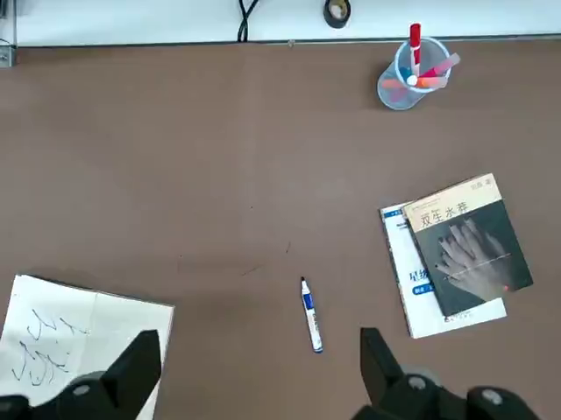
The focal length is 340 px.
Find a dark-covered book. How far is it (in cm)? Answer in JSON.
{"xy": [462, 229], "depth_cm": 58.5}
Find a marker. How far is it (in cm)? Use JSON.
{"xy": [307, 295], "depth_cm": 59.9}
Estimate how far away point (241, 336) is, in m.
0.606
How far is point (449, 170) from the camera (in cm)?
61.7
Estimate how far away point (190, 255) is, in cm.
61.0
